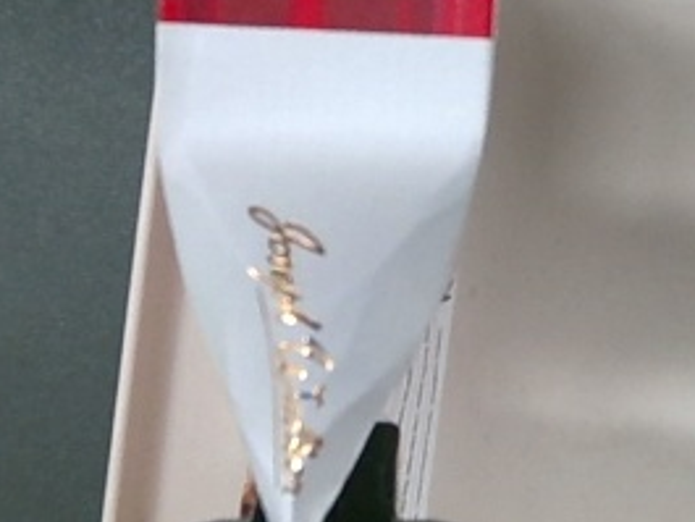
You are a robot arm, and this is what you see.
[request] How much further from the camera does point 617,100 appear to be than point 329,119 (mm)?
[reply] 100
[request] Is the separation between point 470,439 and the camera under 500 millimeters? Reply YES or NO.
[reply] YES
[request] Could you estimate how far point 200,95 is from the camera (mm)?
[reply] 126
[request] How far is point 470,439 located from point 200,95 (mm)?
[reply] 138
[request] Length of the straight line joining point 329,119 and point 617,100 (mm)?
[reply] 120
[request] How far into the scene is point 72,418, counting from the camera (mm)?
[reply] 249
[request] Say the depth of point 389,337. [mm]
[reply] 129
